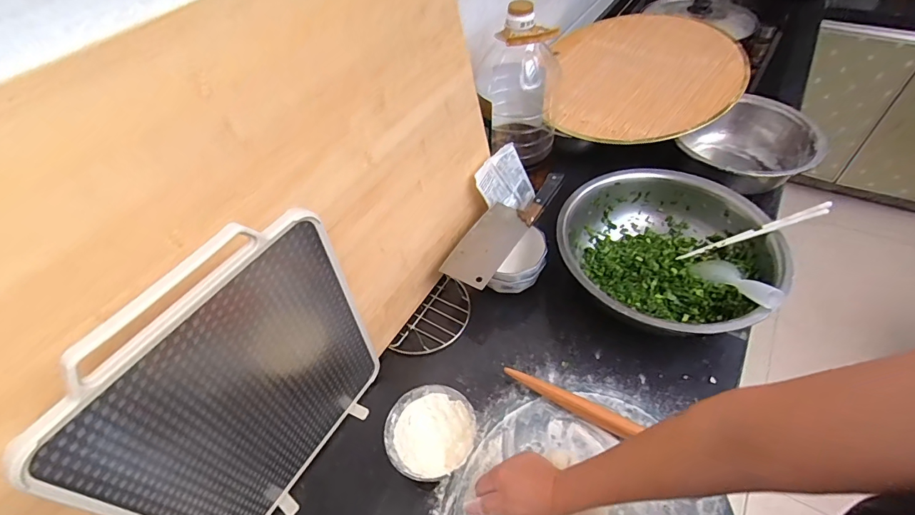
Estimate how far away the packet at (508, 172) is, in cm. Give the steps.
Endpoints: (497, 151), (523, 209)
True size ≈ 12.1 cm
Size in pixels = sqrt((523 - 497)^2 + (209 - 151)^2) = 64 px
Focal length ≈ 440 px
Distance from the camera = focal length * true size / size in pixels = 440 * 12.1 / 64 = 83.2 cm
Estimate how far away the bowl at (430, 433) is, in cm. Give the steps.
Endpoints: (431, 384), (430, 482)
True size ≈ 13.4 cm
Size in pixels = sqrt((431 - 430)^2 + (482 - 384)^2) = 98 px
Distance from the camera = focal length * true size / size in pixels = 440 * 13.4 / 98 = 60.2 cm
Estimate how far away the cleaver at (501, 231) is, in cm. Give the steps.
Endpoints: (550, 173), (465, 284)
True size ≈ 24.0 cm
Size in pixels = sqrt((550 - 465)^2 + (284 - 173)^2) = 140 px
Distance from the camera = focal length * true size / size in pixels = 440 * 24.0 / 140 = 75.4 cm
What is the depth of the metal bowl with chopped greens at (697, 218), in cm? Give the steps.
Endpoints: (558, 212), (790, 289)
True size ≈ 40.8 cm
Size in pixels = sqrt((790 - 558)^2 + (289 - 212)^2) = 244 px
Distance from the camera = focal length * true size / size in pixels = 440 * 40.8 / 244 = 73.6 cm
